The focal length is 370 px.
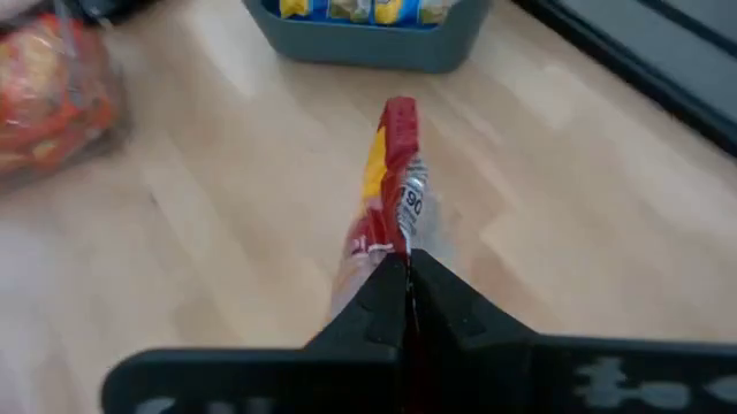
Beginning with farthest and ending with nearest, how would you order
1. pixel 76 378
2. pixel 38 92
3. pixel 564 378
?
pixel 38 92 → pixel 76 378 → pixel 564 378

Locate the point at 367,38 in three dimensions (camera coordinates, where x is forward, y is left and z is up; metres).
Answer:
(0.374, 0.000, 0.169)

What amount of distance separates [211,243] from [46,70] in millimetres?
247

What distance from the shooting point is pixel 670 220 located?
0.339 m

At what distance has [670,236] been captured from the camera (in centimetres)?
33.4

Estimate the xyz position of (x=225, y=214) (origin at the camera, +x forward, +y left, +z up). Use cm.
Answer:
(38.2, 14.6, -0.8)

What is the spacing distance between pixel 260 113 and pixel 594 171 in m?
0.356

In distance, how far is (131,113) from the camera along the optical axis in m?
0.440

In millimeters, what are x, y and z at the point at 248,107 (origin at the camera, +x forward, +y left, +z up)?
(428, 137, 114)

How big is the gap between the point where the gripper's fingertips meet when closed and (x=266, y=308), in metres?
0.267

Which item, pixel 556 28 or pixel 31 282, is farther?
pixel 556 28

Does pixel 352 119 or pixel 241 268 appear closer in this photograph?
pixel 241 268

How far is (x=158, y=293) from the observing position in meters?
0.357

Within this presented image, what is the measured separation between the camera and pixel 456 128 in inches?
15.48

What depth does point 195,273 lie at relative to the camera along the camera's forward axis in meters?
0.361

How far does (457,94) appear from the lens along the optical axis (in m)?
0.408

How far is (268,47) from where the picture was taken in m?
0.457

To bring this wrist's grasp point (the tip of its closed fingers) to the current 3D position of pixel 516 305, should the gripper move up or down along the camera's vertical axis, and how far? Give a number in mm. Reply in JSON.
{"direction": "down", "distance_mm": 68}

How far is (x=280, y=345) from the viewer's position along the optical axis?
1.083 ft

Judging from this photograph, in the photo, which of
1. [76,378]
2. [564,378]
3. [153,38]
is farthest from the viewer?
[153,38]

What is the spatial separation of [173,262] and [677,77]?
1.779 ft

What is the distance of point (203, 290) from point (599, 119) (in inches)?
17.01

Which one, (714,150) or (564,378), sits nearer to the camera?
(564,378)

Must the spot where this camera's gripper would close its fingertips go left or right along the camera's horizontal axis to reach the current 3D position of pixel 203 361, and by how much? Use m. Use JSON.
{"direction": "left", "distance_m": 0.026}

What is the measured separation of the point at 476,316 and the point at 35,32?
0.554 m

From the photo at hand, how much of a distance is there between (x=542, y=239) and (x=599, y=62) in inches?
8.62

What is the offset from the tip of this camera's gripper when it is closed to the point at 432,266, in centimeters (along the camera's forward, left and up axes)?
(-1.8, -0.5, 0.4)
